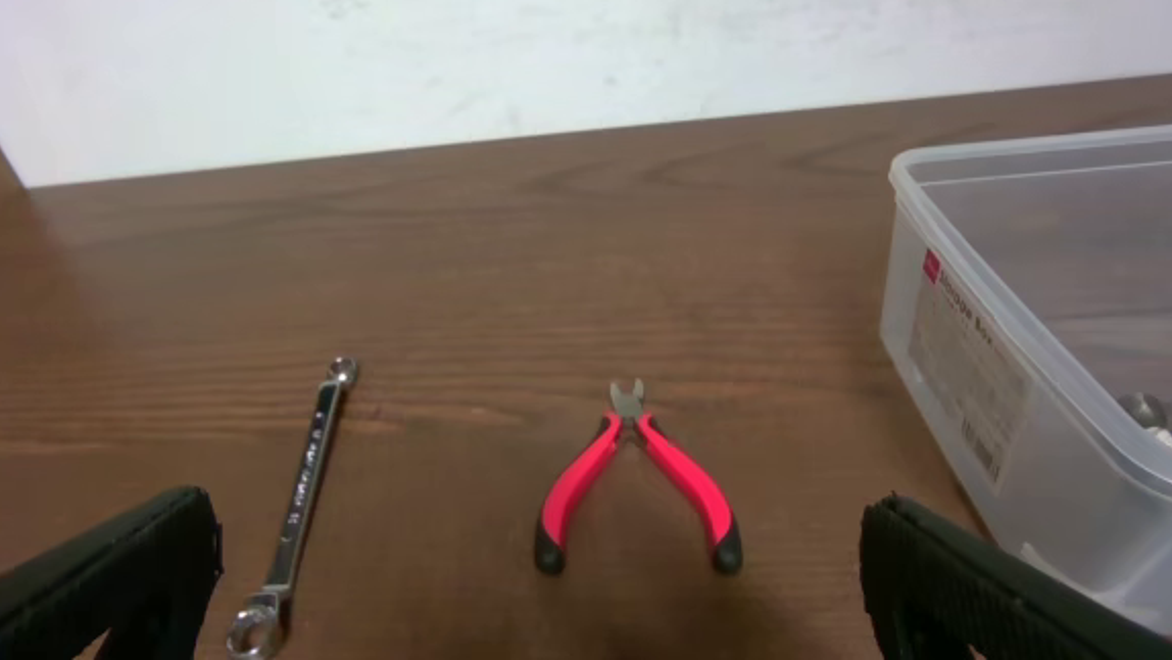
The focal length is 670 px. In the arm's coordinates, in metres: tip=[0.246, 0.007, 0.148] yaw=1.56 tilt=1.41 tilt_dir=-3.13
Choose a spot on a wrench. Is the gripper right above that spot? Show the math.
Wrench: at (258, 630)
Where the gripper would land: below the picture
Error right in the picture ≈ -0.126 m
Error up in the picture ≈ 0.072 m
Picture right, in the arm's axes = (cos(yaw), sin(yaw)) = (cos(1.56), sin(1.56)) = (0.011, 1.000)
Picture up, in the arm's axes = (-sin(yaw), cos(yaw)) = (-1.000, 0.011)
Move = error right × picture right + error up × picture up = -0.126 × (0.011, 1.000) + 0.072 × (-1.000, 0.011) = (-0.073, -0.125) m
New position = tip + move = (0.246, 0.007) + (-0.073, -0.125) = (0.173, -0.118) m
Length of the move = √((-0.073)² + (-0.125)²) = 0.145 m
Lined up (within 0.02 m)? 0.145 ≥ 0.02, so no
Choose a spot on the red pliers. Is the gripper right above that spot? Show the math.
Red pliers: at (625, 417)
Where the gripper would land: below the picture
Error right in the picture ≈ 0.023 m
Error up in the picture ≈ 0.161 m
Picture right, in the arm's axes = (cos(yaw), sin(yaw)) = (cos(1.56), sin(1.56)) = (0.011, 1.000)
Picture up, in the arm's axes = (-sin(yaw), cos(yaw)) = (-1.000, 0.011)
Move = error right × picture right + error up × picture up = 0.023 × (0.011, 1.000) + 0.161 × (-1.000, 0.011) = (-0.161, 0.025) m
New position = tip + move = (0.246, 0.007) + (-0.161, 0.025) = (0.085, 0.032) m
Length of the move = √((-0.161)² + 0.025²) = 0.163 m
Lined up (within 0.02 m)? 0.163 ≥ 0.02, so no
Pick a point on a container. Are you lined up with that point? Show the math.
Container: at (1038, 278)
Where the gripper would land: below the picture
Error right in the picture ≈ 0.242 m
Error up in the picture ≈ 0.223 m
Picture right, in the arm's axes = (cos(yaw), sin(yaw)) = (cos(1.56), sin(1.56)) = (0.011, 1.000)
Picture up, in the arm's axes = (-sin(yaw), cos(yaw)) = (-1.000, 0.011)
Move = error right × picture right + error up × picture up = 0.242 × (0.011, 1.000) + 0.223 × (-1.000, 0.011) = (-0.220, 0.244) m
New position = tip + move = (0.246, 0.007) + (-0.220, 0.244) = (0.026, 0.251) m
Length of the move = √((-0.220)² + 0.244²) = 0.329 m
Lined up (within 0.02 m)? 0.329 ≥ 0.02, so no
